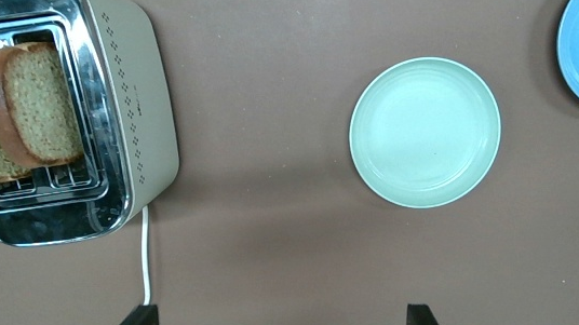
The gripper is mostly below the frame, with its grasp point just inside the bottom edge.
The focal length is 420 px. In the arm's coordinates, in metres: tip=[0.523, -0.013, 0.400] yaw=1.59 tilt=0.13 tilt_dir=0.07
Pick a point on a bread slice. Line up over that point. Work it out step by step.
Bread slice: pixel (28, 106)
Spot straight below the gripper: (301, 134)
Error right in the picture ≈ -0.219 m
Error up in the picture ≈ 0.065 m
Picture right, in the arm's axes = (cos(yaw), sin(yaw)) = (cos(1.59), sin(1.59)) = (-0.019, 1.000)
Picture up, in the arm's axes = (-sin(yaw), cos(yaw)) = (-1.000, -0.019)
Move = error right · picture right + error up · picture up = -0.219 · (-0.019, 1.000) + 0.065 · (-1.000, -0.019) = (-0.061, -0.220) m
New position = tip + move = (0.523, -0.013) + (-0.061, -0.220) = (0.462, -0.233) m
Distance to move = √((-0.061)² + (-0.220)²) = 0.228 m
Lined up before moving (within 0.02 m)? 0.228 ≥ 0.02, so no
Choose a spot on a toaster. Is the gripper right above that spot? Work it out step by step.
Toaster: pixel (83, 199)
Spot straight below the gripper: (301, 134)
Error right in the picture ≈ -0.199 m
Error up in the picture ≈ -0.023 m
Picture right, in the arm's axes = (cos(yaw), sin(yaw)) = (cos(1.59), sin(1.59)) = (-0.019, 1.000)
Picture up, in the arm's axes = (-sin(yaw), cos(yaw)) = (-1.000, -0.019)
Move = error right · picture right + error up · picture up = -0.199 · (-0.019, 1.000) + (-0.023) · (-1.000, -0.019) = (0.027, -0.199) m
New position = tip + move = (0.523, -0.013) + (0.027, -0.199) = (0.550, -0.212) m
Distance to move = √(0.027² + (-0.199)²) = 0.201 m
Lined up (within 0.02 m)? 0.201 ≥ 0.02, so no
